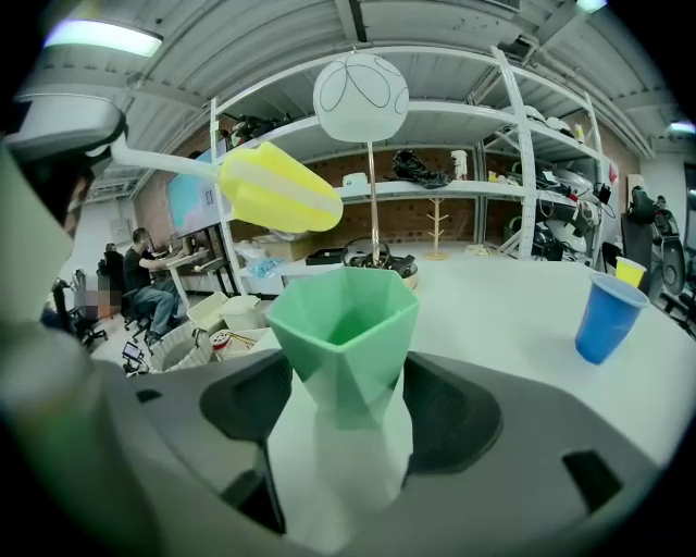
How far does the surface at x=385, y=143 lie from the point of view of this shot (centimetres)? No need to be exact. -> 107 cm
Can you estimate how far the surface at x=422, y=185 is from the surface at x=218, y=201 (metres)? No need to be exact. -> 1.31 m
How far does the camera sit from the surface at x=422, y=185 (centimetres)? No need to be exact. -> 68 cm
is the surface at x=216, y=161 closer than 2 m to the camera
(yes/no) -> yes
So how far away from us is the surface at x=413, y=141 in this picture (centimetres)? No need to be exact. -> 103 cm
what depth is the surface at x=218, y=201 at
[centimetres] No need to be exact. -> 95 cm
